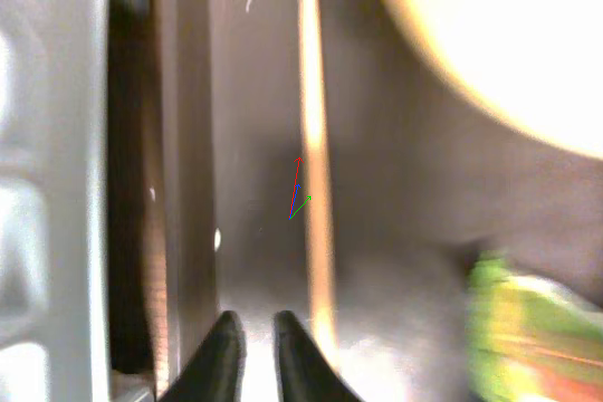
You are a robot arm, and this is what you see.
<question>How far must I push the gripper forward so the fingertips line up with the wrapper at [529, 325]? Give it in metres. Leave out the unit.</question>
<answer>0.015</answer>
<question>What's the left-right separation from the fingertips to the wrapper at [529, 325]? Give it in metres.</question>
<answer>right by 0.089</answer>
